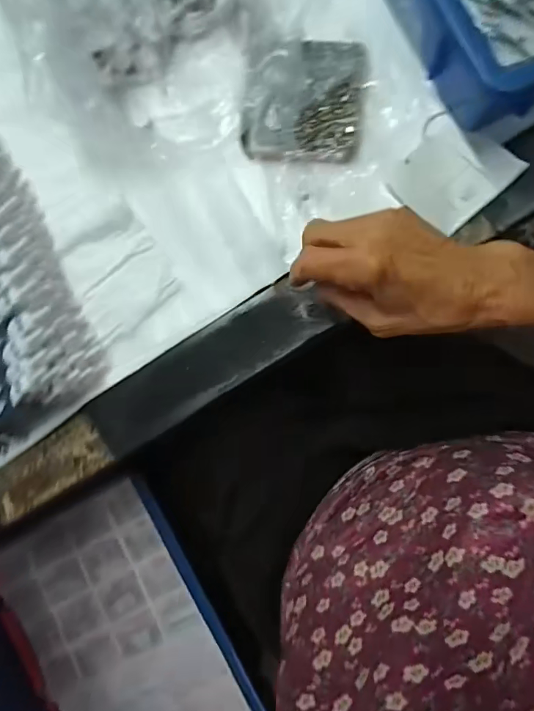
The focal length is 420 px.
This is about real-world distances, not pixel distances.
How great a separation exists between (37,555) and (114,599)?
12.2 centimetres

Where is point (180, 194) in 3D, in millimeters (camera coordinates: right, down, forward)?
(-73, -135, 348)

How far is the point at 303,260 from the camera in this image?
0.245 m

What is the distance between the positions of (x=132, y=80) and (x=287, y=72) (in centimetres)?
14.1

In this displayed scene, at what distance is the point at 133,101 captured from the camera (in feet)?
1.171

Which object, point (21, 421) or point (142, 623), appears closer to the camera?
point (21, 421)

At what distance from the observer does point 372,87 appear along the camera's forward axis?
1.119 ft

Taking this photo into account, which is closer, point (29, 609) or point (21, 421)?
point (21, 421)

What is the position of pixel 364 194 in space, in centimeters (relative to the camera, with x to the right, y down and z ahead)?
(8.0, -13.2, 34.0)

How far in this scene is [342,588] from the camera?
11.85 inches

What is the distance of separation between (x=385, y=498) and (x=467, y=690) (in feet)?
0.468

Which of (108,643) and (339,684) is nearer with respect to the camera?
(339,684)

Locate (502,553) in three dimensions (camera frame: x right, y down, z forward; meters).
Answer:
(0.139, 0.117, 0.244)

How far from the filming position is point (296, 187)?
0.344 m

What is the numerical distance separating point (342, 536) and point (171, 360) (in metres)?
0.197

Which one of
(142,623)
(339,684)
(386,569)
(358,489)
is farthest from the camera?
(142,623)

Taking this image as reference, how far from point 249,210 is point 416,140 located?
0.478 ft

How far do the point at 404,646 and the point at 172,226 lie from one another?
33.7 cm

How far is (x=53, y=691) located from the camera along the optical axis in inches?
20.80

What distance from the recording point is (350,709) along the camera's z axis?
0.774ft

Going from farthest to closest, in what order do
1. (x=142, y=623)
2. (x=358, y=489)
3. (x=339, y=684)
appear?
(x=142, y=623) > (x=358, y=489) > (x=339, y=684)

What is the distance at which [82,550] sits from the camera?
0.540 meters

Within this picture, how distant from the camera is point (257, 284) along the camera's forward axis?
33.5 cm
